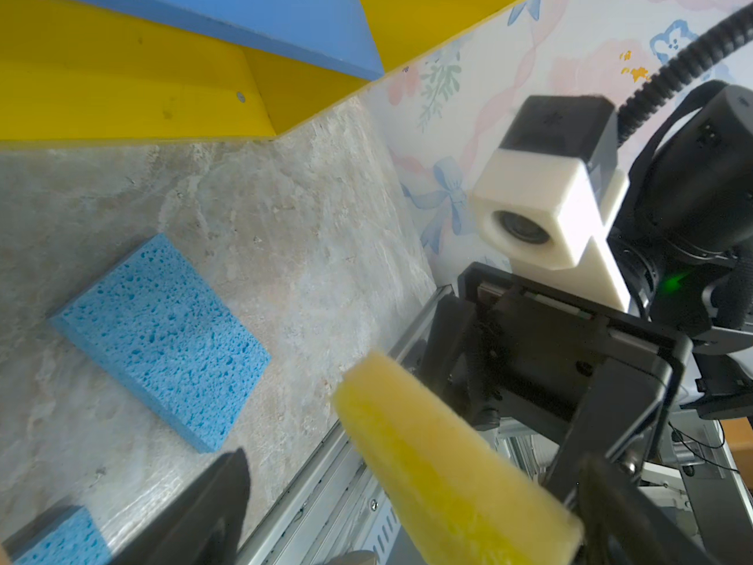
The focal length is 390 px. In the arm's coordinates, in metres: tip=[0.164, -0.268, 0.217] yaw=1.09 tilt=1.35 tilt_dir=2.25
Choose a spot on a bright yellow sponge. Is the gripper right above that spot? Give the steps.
Bright yellow sponge: pixel (492, 533)
Going straight down, the gripper lands at: (409, 475)
Error right in the picture ≈ 0.006 m
Error up in the picture ≈ -0.011 m
Picture right, in the arm's axes = (cos(yaw), sin(yaw)) = (cos(1.09), sin(1.09)) = (0.462, 0.887)
Picture up, in the arm's axes = (-sin(yaw), cos(yaw)) = (-0.887, 0.462)
Move = error right × picture right + error up × picture up = 0.006 × (0.462, 0.887) + (-0.011) × (-0.887, 0.462) = (0.013, 0.000) m
Target = tip + move = (0.164, -0.268) + (0.013, 0.000) = (0.177, -0.268) m
Distance to move = √(0.013² + 0.000²) = 0.013 m
Lined up (within 0.02 m)? 0.013 < 0.02, so yes
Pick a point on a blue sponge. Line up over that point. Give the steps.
Blue sponge: pixel (148, 321)
Going straight down, the gripper lands at: (409, 475)
Error right in the picture ≈ 0.018 m, ignoring height (the point only appears left of the landing spot because of the viewpoint)
Error up in the picture ≈ 0.096 m
Picture right, in the arm's axes = (cos(yaw), sin(yaw)) = (cos(1.09), sin(1.09)) = (0.462, 0.887)
Picture up, in the arm's axes = (-sin(yaw), cos(yaw)) = (-0.887, 0.462)
Move = error right × picture right + error up × picture up = 0.018 × (0.462, 0.887) + 0.096 × (-0.887, 0.462) = (-0.077, 0.060) m
Target = tip + move = (0.164, -0.268) + (-0.077, 0.060) = (0.087, -0.208) m
Distance to move = √((-0.077)² + 0.060²) = 0.098 m
Lined up before the move (within 0.02 m)? 0.098 ≥ 0.02, so no
